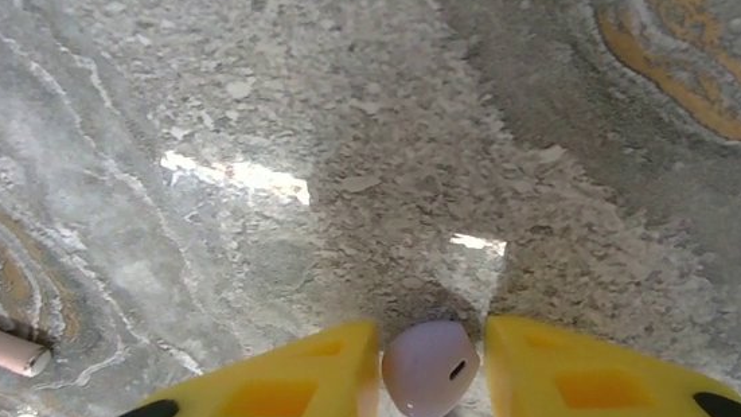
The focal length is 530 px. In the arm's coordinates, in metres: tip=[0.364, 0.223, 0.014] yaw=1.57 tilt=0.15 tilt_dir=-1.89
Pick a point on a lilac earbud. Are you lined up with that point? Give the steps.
Lilac earbud: at (426, 361)
Spot straight below the gripper: (434, 340)
Error right in the picture ~ 0.000 m
Error up in the picture ~ 0.002 m
Picture right, in the arm's axes = (cos(yaw), sin(yaw)) = (cos(1.57), sin(1.57)) = (0.001, 1.000)
Picture up, in the arm's axes = (-sin(yaw), cos(yaw)) = (-1.000, 0.001)
Move = error right * picture right + error up * picture up = 0.000 * (0.001, 1.000) + 0.002 * (-1.000, 0.001) = (-0.002, 0.000) m
Target = tip + move = (0.364, 0.223) + (-0.002, 0.000) = (0.362, 0.223) m
Distance to move = sqrt((-0.002)**2 + 0.000**2) = 0.002 m
Lined up (within 0.02 m)? 0.002 < 0.02, so yes
